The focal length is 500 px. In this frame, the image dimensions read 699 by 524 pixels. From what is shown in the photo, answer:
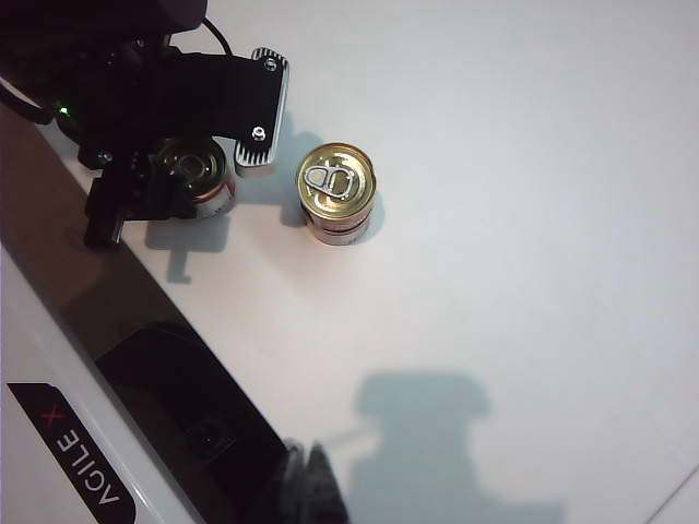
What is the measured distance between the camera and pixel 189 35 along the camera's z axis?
0.433 meters

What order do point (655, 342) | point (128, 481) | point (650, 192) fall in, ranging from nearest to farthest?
point (128, 481) → point (655, 342) → point (650, 192)

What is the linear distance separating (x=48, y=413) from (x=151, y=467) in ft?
0.279

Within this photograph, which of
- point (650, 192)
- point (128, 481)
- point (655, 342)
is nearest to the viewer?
point (128, 481)

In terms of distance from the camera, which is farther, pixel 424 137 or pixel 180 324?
pixel 424 137

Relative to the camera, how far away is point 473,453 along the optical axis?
359 mm

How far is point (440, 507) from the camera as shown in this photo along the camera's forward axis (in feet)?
1.150

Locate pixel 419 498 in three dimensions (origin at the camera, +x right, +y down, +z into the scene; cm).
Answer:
(4.5, 16.8, 35.2)

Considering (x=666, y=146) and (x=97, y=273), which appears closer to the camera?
(x=97, y=273)

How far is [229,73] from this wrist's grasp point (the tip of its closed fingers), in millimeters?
231

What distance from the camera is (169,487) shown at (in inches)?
13.99

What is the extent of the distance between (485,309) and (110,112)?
284 mm

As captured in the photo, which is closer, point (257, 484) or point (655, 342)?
point (257, 484)

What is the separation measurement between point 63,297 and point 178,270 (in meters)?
0.088

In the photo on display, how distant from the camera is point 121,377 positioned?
36.9 centimetres

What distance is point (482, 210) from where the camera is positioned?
15.84 inches

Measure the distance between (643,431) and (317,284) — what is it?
0.264m

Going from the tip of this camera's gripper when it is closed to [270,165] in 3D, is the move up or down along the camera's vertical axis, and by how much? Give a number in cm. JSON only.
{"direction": "up", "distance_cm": 9.0}

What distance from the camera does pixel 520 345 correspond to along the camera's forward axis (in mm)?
378

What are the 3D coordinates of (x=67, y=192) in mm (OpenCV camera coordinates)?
(-230, -54, 398)

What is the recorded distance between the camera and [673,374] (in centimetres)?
37.5

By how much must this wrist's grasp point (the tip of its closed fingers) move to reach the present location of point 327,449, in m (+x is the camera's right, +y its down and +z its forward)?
(-0.012, 0.099, 0.262)

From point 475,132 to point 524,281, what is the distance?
0.429ft

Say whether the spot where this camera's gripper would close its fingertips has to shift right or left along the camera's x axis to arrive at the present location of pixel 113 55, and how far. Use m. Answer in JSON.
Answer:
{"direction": "left", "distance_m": 0.112}

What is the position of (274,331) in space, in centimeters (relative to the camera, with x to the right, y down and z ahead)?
(-6.1, 5.4, 37.6)

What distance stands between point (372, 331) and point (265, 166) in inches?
6.35

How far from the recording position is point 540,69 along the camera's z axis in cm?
43.3
